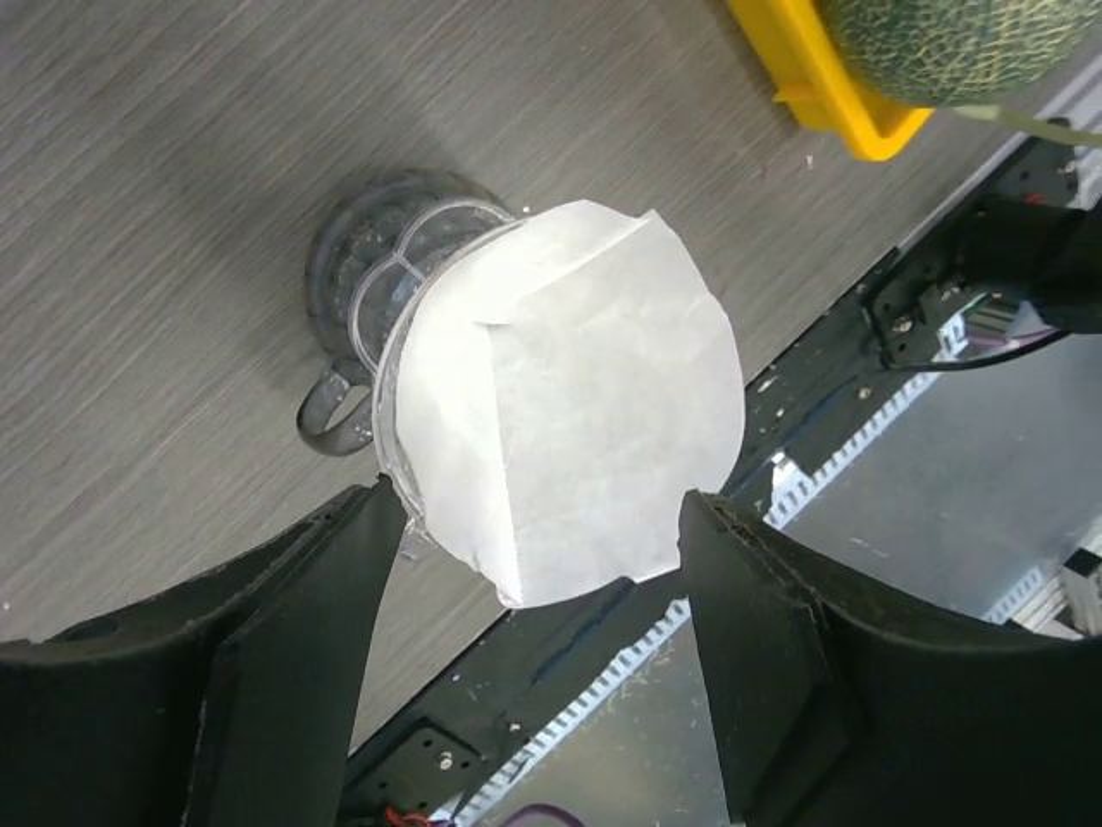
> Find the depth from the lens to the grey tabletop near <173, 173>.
Depth: 27.9 cm.
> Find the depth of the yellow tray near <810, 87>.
The depth is 34.3 cm.
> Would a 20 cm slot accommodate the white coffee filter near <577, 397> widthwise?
Yes.
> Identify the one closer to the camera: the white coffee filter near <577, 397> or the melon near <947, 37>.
Going with the white coffee filter.
